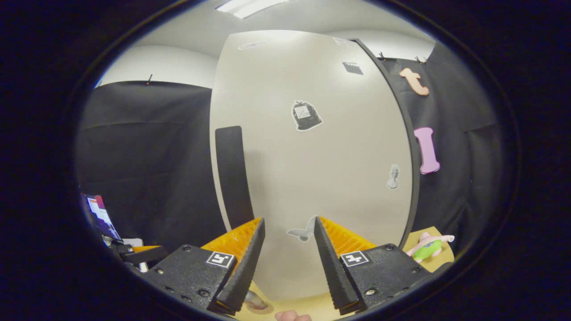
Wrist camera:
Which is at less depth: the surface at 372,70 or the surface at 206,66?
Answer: The surface at 372,70.
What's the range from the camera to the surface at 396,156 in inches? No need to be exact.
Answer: 9 inches.
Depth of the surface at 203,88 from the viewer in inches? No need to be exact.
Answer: 36 inches.
